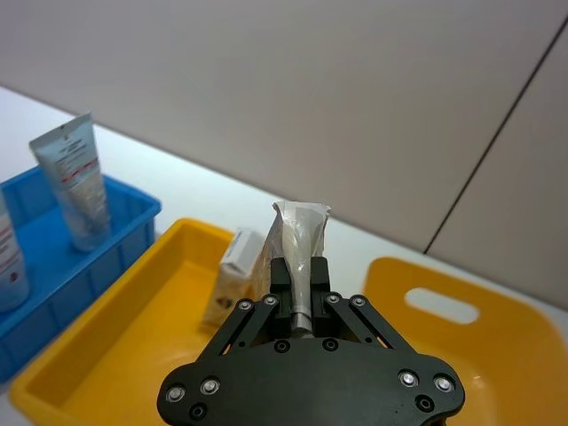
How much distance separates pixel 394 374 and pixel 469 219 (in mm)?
471

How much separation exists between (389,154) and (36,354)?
1.570 feet

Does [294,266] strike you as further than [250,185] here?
No

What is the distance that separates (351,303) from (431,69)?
369mm

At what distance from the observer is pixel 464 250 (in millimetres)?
548

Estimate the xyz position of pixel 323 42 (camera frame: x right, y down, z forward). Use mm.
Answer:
(48, -216, 439)

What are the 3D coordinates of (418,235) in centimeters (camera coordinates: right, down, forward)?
(21.5, 3.7, 56.3)

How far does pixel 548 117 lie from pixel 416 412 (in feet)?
1.427

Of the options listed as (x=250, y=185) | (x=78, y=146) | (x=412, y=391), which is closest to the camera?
(x=412, y=391)

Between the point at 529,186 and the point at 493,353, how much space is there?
219 mm

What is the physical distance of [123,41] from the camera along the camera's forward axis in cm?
53.9

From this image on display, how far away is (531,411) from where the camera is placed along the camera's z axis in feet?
1.115

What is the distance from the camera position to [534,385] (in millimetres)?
346

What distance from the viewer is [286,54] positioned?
465 millimetres

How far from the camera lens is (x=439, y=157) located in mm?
475

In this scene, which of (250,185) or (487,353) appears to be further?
(250,185)

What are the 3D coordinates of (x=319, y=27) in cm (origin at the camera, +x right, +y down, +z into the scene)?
(4.3, -22.9, 43.1)

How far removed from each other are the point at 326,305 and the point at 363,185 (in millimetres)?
416

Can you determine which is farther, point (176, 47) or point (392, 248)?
point (392, 248)

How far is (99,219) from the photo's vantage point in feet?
1.357

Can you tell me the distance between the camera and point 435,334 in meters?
0.416

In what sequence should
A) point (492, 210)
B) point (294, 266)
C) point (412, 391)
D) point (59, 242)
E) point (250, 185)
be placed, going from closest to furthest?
point (412, 391) → point (294, 266) → point (59, 242) → point (492, 210) → point (250, 185)

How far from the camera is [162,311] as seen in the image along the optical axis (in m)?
0.398
